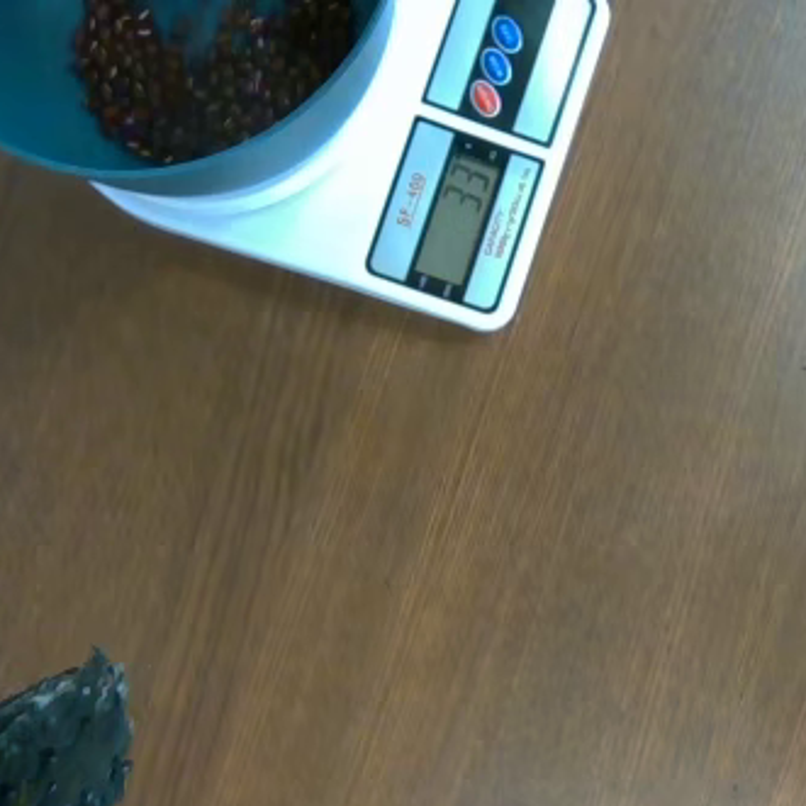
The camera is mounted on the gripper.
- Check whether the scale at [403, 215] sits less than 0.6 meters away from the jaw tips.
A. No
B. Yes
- B.
